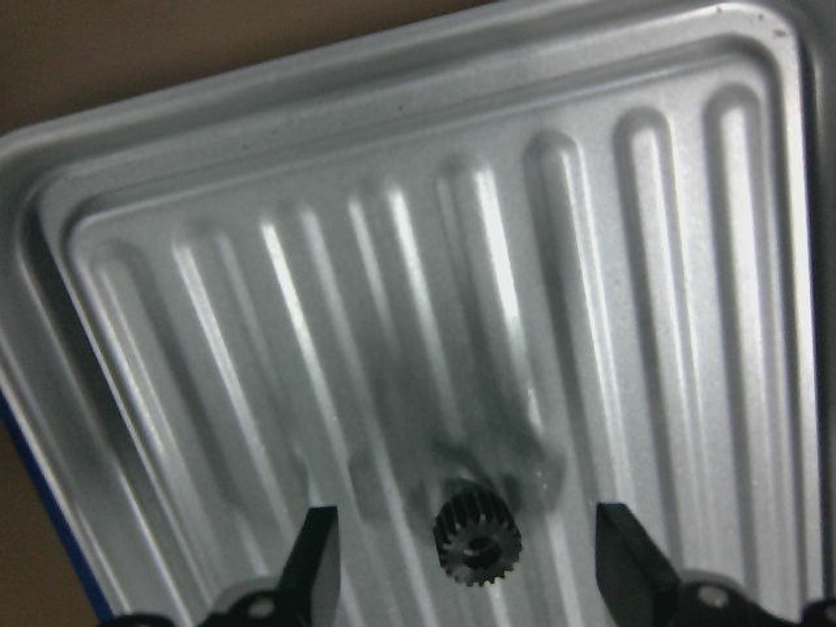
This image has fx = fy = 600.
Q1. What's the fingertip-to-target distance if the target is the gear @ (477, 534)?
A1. It measures 0.8 cm.

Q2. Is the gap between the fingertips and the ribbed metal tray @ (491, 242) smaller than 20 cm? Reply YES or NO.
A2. YES.

